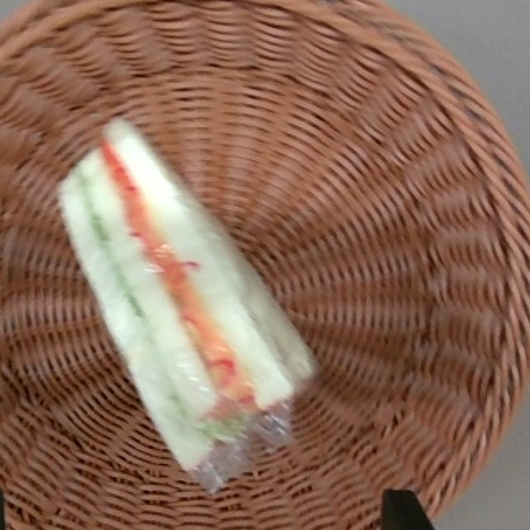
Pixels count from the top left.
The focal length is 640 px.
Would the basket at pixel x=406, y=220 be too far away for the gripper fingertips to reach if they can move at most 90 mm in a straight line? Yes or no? Yes.
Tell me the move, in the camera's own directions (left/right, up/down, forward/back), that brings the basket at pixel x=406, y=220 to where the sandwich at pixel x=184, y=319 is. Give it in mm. Left: 101 mm; down: 45 mm; back: 83 mm.
